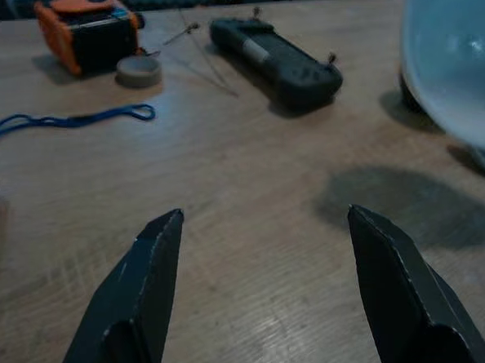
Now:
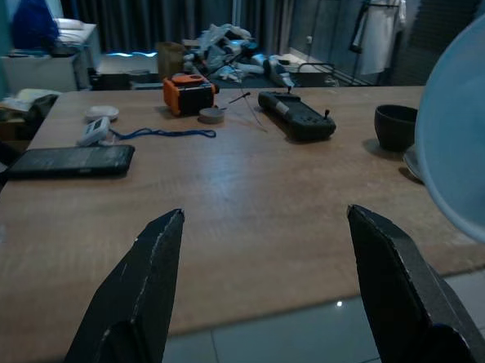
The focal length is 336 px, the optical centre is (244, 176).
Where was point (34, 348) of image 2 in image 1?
out of view
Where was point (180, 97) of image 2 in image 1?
[74, 42]
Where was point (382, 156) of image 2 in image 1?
[415, 125]
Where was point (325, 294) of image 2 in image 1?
out of view
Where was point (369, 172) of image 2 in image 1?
[413, 163]
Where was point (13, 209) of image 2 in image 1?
out of view
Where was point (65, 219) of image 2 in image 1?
out of view
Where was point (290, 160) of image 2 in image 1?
[291, 155]
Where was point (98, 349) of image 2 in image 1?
on the gripper
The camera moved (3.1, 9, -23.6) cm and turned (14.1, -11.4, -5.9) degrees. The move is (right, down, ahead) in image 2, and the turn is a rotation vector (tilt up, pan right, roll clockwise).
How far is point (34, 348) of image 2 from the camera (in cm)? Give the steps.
Same point in image 1: out of view, so can't triangulate
Depth: about 24.4 cm
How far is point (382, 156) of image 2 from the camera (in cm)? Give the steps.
Same point in image 1: (415, 125)
Lens distortion: small
With the camera's turn undone = (415, 125) rotated by (-14.1, 11.4, 5.9) degrees = (511, 231)
Disparity in x = 511 - 382 = 129 px
Pixels from centre = 511 - 244 = 267 px
Depth = (focal length * move right - pixels from centre * move ahead) / disparity = (336 * 3.1 - 267 * (-23.6)) / 129 = (1041.6 - (-6301.2)) / 129 = 7342.8 / 129 = 56.9 cm
